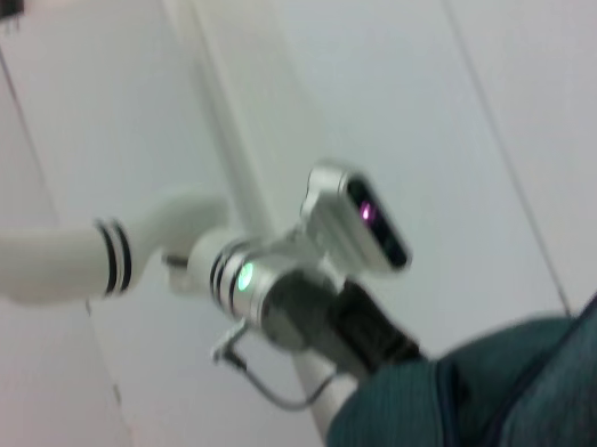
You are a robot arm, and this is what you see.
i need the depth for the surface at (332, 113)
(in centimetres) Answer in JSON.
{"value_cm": 105}
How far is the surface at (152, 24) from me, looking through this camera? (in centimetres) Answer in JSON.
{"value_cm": 155}
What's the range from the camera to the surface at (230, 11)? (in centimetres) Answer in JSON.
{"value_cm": 129}
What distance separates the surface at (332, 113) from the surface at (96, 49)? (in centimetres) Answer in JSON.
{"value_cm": 73}
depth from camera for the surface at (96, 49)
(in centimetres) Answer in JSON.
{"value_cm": 154}
